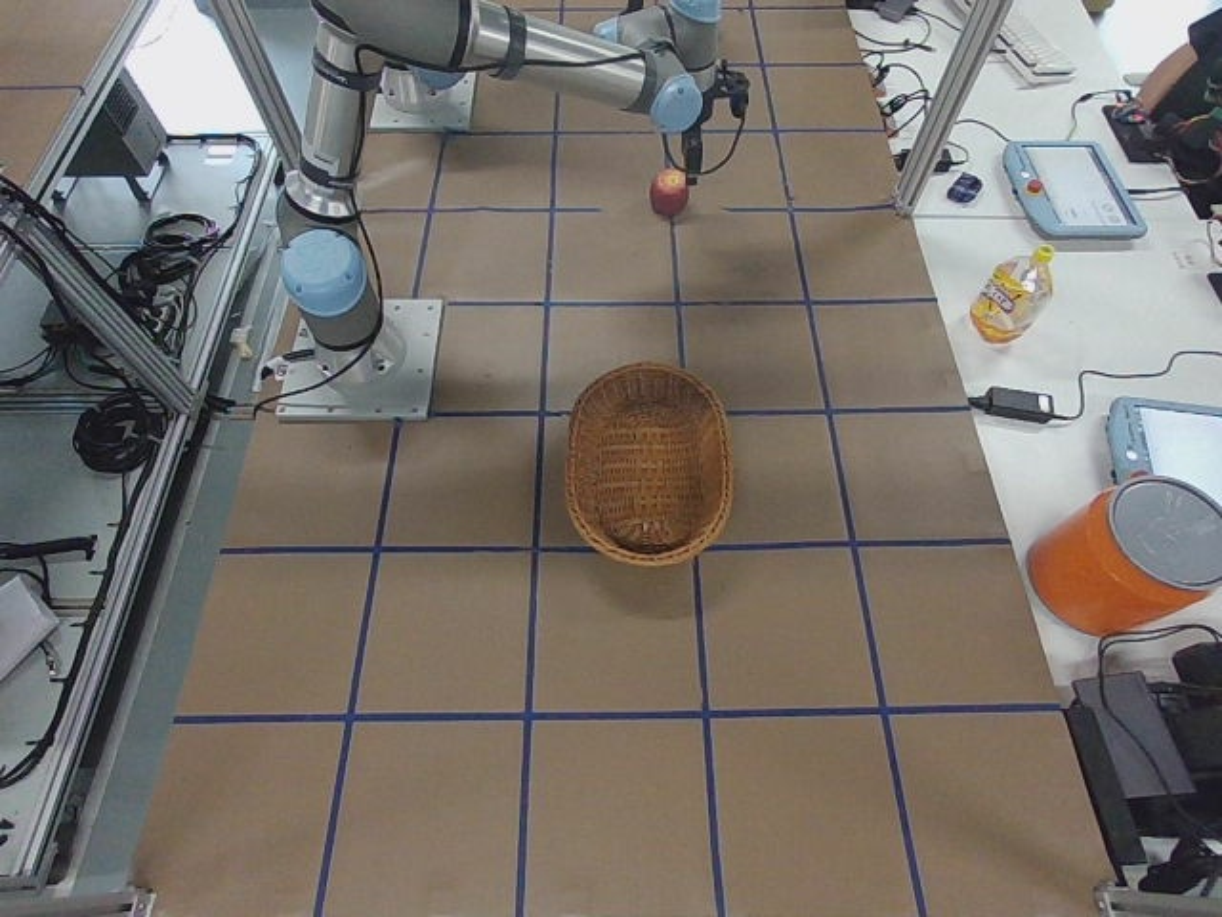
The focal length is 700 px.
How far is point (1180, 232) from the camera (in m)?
1.485
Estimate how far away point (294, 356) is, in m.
1.220
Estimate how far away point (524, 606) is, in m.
1.020
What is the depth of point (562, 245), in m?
1.366
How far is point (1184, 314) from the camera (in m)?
1.369
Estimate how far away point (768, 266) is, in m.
1.342
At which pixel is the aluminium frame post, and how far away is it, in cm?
(967, 69), 113.9 cm
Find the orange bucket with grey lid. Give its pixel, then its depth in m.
(1125, 556), 0.919 m
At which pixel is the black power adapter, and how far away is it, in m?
(1028, 405), 1.254 m
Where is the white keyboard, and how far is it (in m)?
(1037, 67), 1.709 m
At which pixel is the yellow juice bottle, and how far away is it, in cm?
(1018, 289), 124.8 cm
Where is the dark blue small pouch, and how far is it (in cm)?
(963, 191), 151.7 cm
